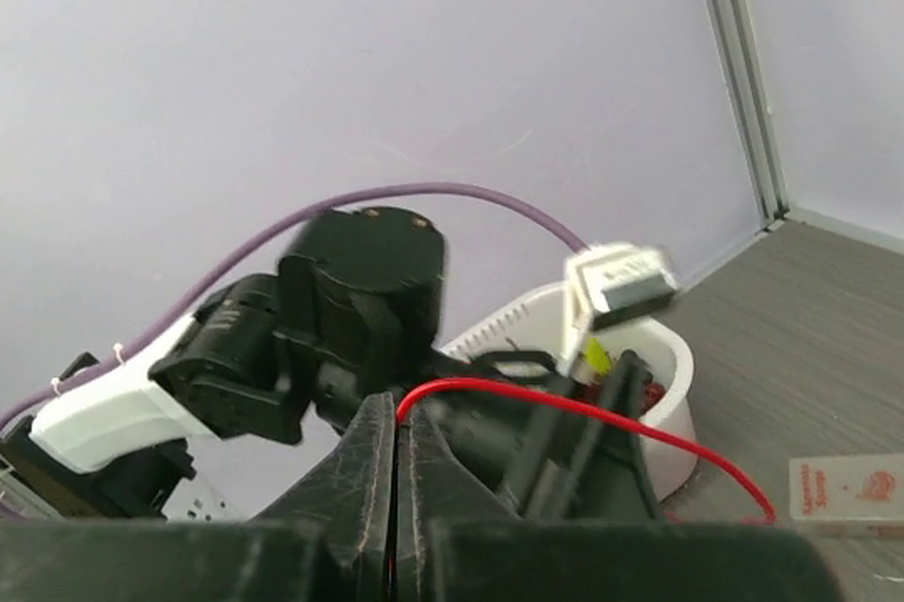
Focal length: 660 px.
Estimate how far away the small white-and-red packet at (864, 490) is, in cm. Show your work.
Actual size ≈ 7.1 cm
Edge pixels: (864, 455), (864, 534)
Size in the image = 534 − 455 = 79 px
Depth = focal length × actual size / size in the image = 660 × 7.1 / 79 = 59.3 cm
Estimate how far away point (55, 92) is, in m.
0.632
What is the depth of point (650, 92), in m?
0.831
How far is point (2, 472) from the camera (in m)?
0.461
